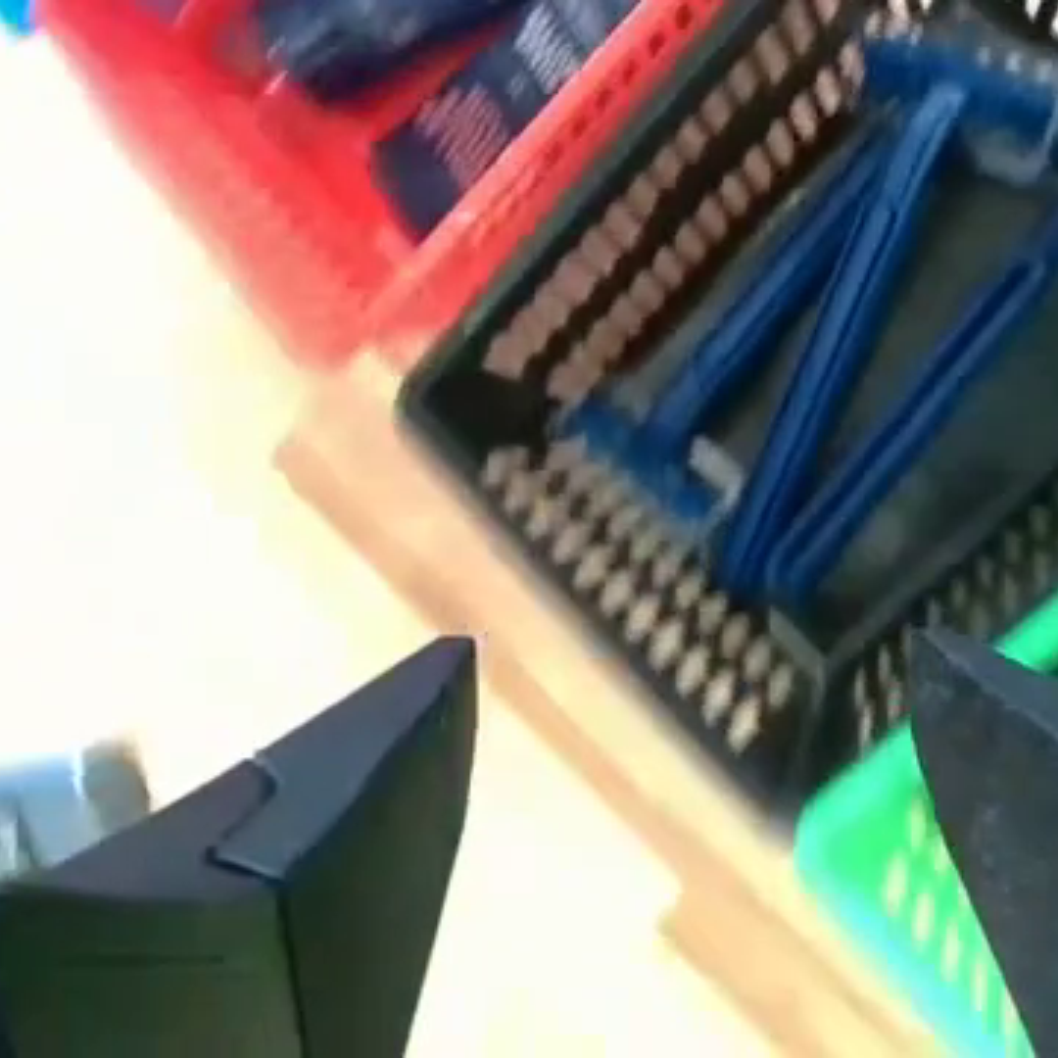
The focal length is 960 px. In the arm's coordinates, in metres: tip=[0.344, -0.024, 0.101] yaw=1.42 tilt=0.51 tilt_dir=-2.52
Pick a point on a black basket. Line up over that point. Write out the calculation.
Black basket: at (953, 354)
Spot straight below the gripper: (851, 608)
Gap right in the picture ≈ 0.022 m
Gap up in the picture ≈ 0.053 m
Picture right, in the arm's axes = (cos(yaw), sin(yaw)) = (cos(1.42), sin(1.42)) = (0.150, 0.989)
Picture up, in the arm's axes = (-sin(yaw), cos(yaw)) = (-0.989, 0.150)
Move = gap right * picture right + gap up * picture up = 0.022 * (0.150, 0.989) + 0.053 * (-0.989, 0.150) = (-0.049, 0.030) m
Goal = tip + move = (0.344, -0.024) + (-0.049, 0.030) = (0.295, 0.006) m
Distance to move = sqrt((-0.049)^2 + 0.030^2) = 0.057 m
Lined up before moving (within 0.02 m)? 0.057 >= 0.02, so no
